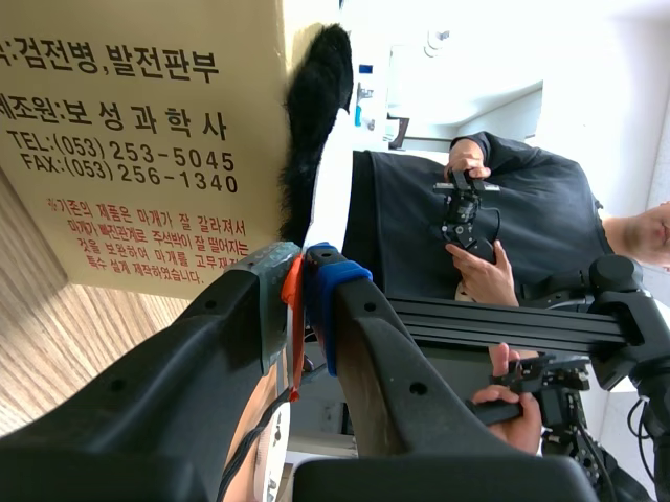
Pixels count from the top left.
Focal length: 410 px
So how far away from us is the spot at (360,297) in this picture?
A. 0.090 m B. 0.184 m C. 0.765 m D. 0.375 m
Answer: A
The spot at (398,373) — depth?
A. 0.260 m B. 0.067 m C. 0.132 m D. 0.034 m
Answer: B
Please report the distance between the lens and the thin orange-red strip at (295,313).
A. 0.107 m B. 0.050 m
Answer: A
I want to know how far the spot at (523,86) is from the camera.
A. 1.305 m B. 2.529 m
Answer: B
camera to the spot at (53,159) distance pls
A. 0.016 m B. 0.033 m C. 0.133 m D. 0.066 m
Answer: C
Estimate how far from the lens the spot at (405,60) is.
A. 4.995 m B. 2.480 m
Answer: B
